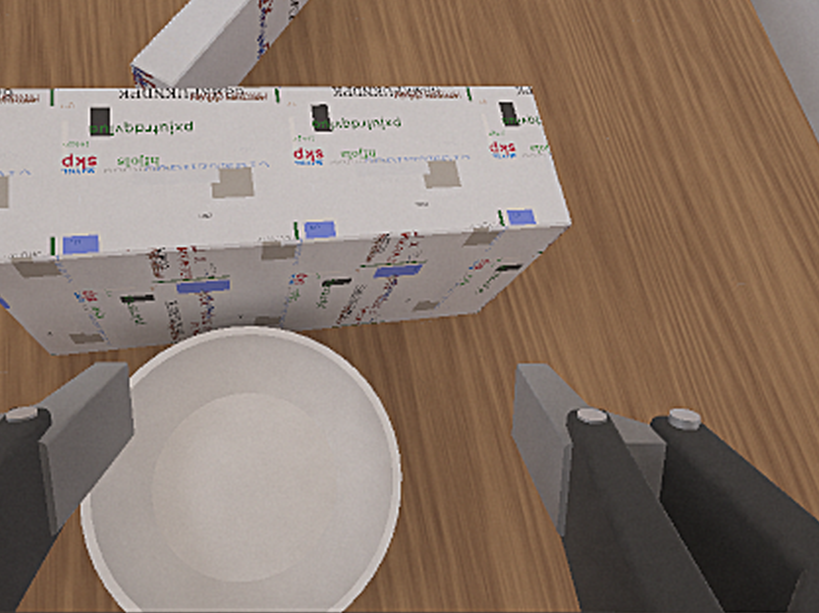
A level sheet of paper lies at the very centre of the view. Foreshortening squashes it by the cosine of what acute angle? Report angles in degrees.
roughly 25°
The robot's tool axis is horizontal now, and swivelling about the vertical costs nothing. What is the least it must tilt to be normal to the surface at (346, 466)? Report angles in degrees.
roughly 42°
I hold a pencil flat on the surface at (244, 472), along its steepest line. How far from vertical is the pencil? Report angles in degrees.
roughly 90°
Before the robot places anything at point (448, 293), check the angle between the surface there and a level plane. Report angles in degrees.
roughly 90°
